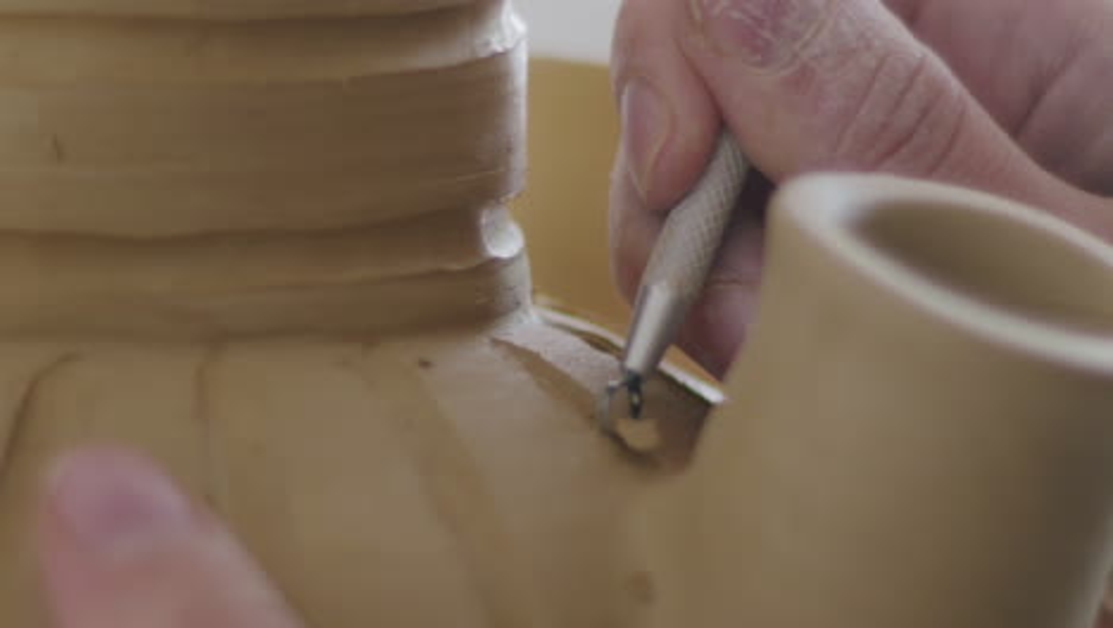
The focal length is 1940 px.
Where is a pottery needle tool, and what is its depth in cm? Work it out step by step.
Pixel: (676, 274)
Edge pixels: (607, 431), (736, 141)
Size in the image = sqrt((736 - 607)**2 + (431 - 141)**2) = 317 px
True size ~ 4.6 cm
Depth = focal length * true size / size in the image = 1940 * 4.6 / 317 = 28.2 cm
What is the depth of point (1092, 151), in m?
0.381
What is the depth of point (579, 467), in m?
0.258
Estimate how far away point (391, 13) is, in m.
0.264
